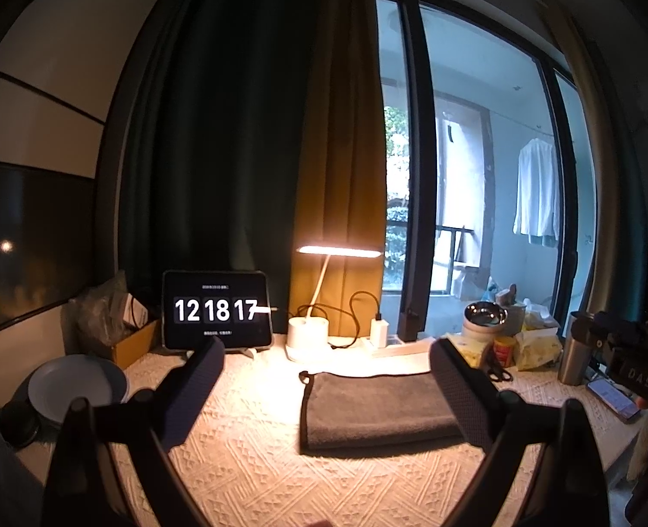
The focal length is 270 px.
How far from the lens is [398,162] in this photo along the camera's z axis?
0.81 metres

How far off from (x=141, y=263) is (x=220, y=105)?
44.0cm

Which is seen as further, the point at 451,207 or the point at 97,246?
the point at 451,207

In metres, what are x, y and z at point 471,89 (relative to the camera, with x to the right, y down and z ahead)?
(1.426, -1.691, 1.838)

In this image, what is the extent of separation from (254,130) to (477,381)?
621 millimetres

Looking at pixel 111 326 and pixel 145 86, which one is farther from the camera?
pixel 145 86

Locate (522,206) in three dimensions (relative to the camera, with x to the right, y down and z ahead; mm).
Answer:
(1576, -459, 1629)

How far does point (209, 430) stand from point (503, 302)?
0.72 m

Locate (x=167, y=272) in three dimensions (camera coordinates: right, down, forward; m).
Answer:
(-0.352, 0.020, 0.519)

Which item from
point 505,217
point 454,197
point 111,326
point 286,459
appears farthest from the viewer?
point 454,197

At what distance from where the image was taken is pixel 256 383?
0.43 metres

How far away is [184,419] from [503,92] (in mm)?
3074

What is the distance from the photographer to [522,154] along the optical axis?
5.125 ft

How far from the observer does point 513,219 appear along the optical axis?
193.5cm

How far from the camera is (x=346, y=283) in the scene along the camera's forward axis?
2.107 feet

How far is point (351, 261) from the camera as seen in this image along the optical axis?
63.0cm

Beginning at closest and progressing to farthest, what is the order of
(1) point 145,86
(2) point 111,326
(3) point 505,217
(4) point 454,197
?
(2) point 111,326
(1) point 145,86
(3) point 505,217
(4) point 454,197

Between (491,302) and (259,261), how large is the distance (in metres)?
0.62

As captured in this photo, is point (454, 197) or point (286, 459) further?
point (454, 197)

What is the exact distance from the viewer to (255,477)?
0.22 m

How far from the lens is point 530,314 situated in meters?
0.57

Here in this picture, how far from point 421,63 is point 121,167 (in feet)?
3.18

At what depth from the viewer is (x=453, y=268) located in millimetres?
2385
